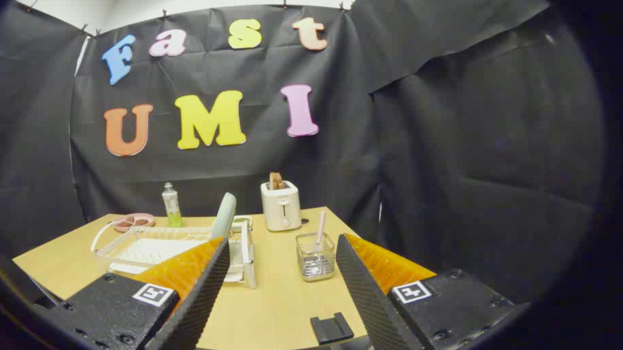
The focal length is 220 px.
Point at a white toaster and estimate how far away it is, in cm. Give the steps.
Position in the image: (281, 205)
Edge pixels: (262, 207), (299, 204)
Size in the image = sqrt((299 - 262)^2 + (207 - 204)^2) = 37 px
Real size: about 12.9 cm
Distance from the camera = focal length * real size / size in the image = 220 * 12.9 / 37 = 76.7 cm
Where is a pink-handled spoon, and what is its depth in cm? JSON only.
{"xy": [320, 228], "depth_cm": 48.7}
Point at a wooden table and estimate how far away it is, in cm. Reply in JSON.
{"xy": [263, 304], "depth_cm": 32.0}
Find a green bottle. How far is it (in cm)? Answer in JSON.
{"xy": [172, 205], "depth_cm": 77.6}
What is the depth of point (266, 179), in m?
1.10
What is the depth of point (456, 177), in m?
0.57
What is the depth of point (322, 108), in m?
1.15
